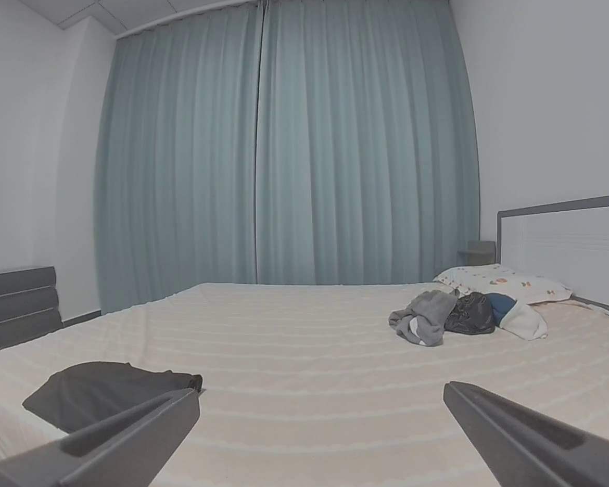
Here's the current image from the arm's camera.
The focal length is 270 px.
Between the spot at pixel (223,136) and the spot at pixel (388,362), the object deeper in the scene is the spot at pixel (223,136).
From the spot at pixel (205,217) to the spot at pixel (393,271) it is 1.46 m.
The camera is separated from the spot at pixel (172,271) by 2.06 m.
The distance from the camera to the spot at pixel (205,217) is 2.01 m.
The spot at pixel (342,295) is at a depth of 1.31 m.
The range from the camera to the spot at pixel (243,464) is 0.28 m.
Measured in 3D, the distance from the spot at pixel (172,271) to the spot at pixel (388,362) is 1.95 m.
